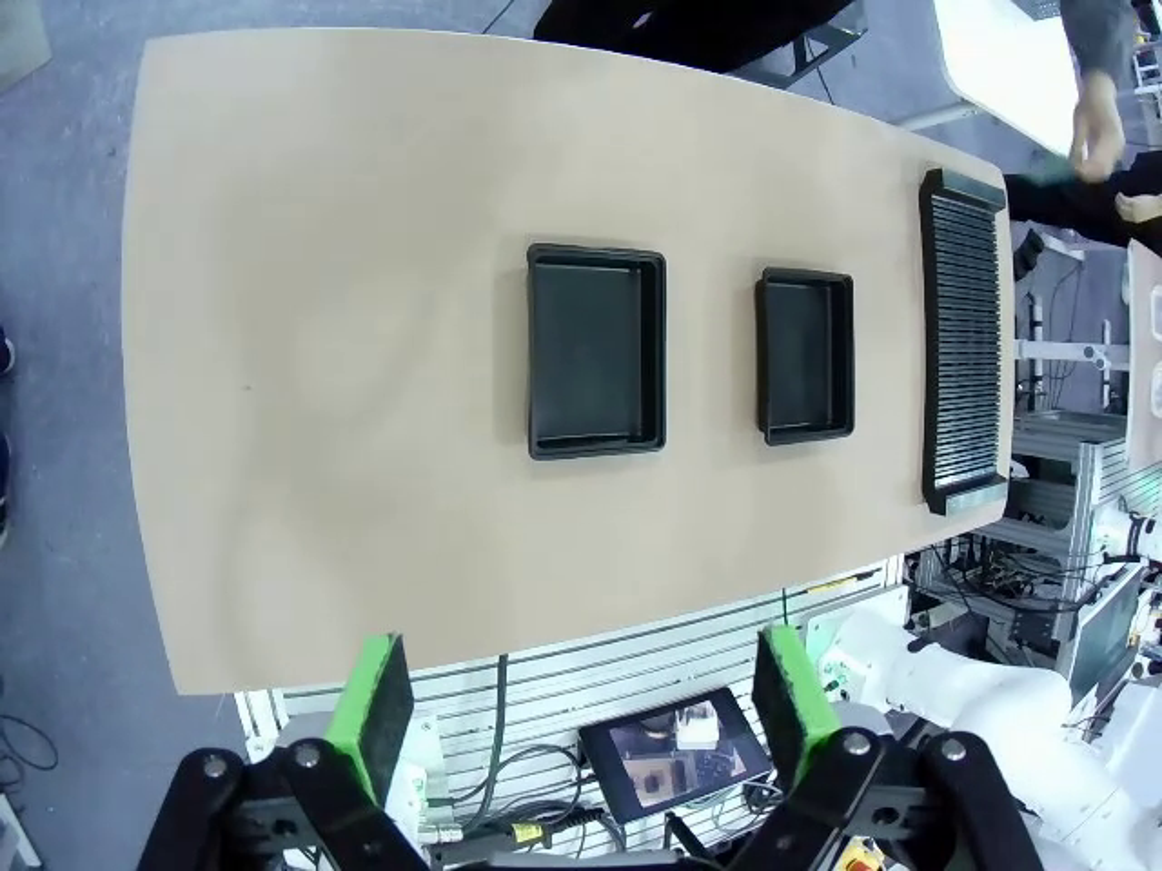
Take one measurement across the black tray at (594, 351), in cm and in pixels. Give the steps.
True span ≈ 19.1 cm
Edge pixels: (596, 247), (596, 456)
Span in pixels = 456 − 247 = 209 px
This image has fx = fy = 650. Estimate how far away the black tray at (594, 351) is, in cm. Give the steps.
Depth = focal length × true span / span in pixels = 650 × 19.1 / 209 = 59.4 cm
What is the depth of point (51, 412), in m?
1.08
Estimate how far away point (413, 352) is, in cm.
54.8
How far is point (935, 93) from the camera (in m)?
2.05
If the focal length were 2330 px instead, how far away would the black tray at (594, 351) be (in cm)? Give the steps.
Depth = focal length × true span / span in pixels = 2330 × 19.1 / 209 = 212.9 cm
